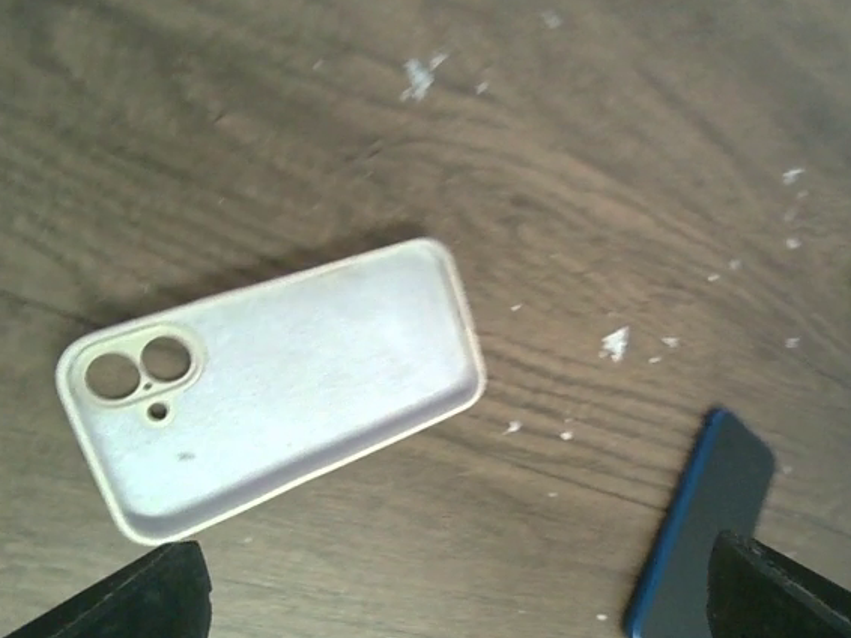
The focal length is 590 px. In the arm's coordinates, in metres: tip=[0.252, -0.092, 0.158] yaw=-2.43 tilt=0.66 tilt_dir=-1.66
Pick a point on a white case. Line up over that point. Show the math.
White case: pixel (298, 391)
Where the gripper would land: (267, 452)
Error right in the picture ≈ 0.012 m
Error up in the picture ≈ 0.024 m
Picture right, in the arm's axes = (cos(yaw), sin(yaw)) = (cos(-2.43), sin(-2.43)) = (-0.757, -0.653)
Picture up, in the arm's axes = (-sin(yaw), cos(yaw)) = (0.653, -0.757)
Move = error right * picture right + error up * picture up = 0.012 * (-0.757, -0.653) + 0.024 * (0.653, -0.757) = (0.007, -0.026) m
Target = tip + move = (0.252, -0.092) + (0.007, -0.026) = (0.259, -0.118) m
Length of the move = sqrt(0.007^2 + (-0.026)^2) = 0.027 m
Lined up before moving (within 0.02 m)? 0.027 >= 0.02, so no
